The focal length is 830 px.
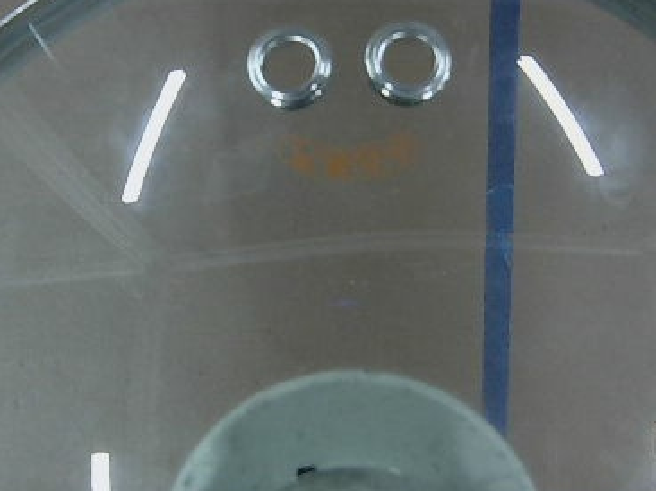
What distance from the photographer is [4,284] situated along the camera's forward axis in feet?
1.01

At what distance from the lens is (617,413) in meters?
0.33

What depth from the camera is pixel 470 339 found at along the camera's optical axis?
0.32 metres

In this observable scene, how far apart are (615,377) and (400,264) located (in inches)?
3.75

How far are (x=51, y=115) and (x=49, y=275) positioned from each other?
0.06 meters

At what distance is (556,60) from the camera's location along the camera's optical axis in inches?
11.61

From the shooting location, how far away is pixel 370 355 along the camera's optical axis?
319mm

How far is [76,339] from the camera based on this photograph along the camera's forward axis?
31.5 cm

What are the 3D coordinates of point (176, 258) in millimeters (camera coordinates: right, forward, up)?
(-56, 305, -5)

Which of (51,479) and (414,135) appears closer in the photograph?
(414,135)

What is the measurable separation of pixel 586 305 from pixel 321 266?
0.10 metres

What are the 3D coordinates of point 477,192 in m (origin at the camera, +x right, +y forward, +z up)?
(0.054, 0.305, 0.019)

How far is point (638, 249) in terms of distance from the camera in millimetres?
312

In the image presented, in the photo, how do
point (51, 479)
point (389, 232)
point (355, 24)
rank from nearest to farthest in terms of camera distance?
1. point (355, 24)
2. point (389, 232)
3. point (51, 479)

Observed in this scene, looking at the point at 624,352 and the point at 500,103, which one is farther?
the point at 624,352

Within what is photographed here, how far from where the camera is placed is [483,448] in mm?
157

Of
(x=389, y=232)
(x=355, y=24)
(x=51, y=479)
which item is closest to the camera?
(x=355, y=24)

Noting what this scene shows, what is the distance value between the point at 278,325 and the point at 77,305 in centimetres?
7.6

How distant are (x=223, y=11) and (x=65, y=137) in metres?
0.07

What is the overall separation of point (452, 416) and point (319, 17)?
0.17 meters

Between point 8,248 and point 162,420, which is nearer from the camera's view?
point 8,248

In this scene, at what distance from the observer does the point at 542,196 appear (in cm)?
30.6

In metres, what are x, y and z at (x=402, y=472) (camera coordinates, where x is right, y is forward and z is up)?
(0.014, 0.153, -0.041)
